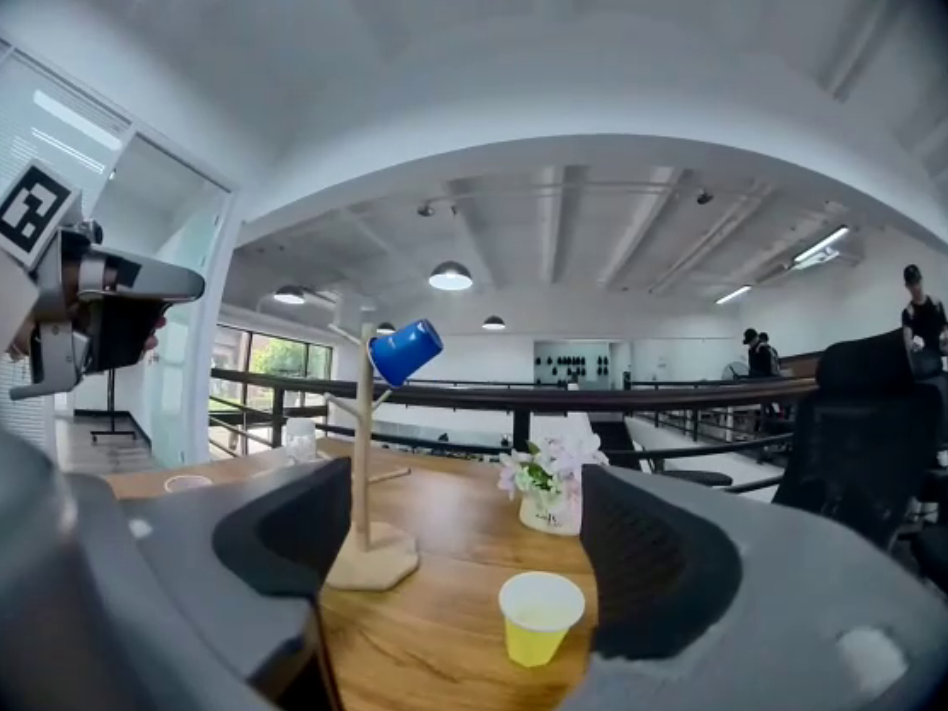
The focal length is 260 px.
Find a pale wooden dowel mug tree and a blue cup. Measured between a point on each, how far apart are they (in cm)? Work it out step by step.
Pale wooden dowel mug tree: at (379, 554), depth ≈ 28.6 cm
Blue cup: at (398, 353), depth ≈ 29.4 cm
Offset in the image plane ≈ 28.8 cm
Depth offset = 29.4 − 28.6 = 0.8 cm
Distance = √(offset in the image plane² + depth offset²) = √(28.8² + 0.8²) = 28.8 cm
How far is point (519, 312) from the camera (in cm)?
668.8
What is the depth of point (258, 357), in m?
4.91
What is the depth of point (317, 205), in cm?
148.1
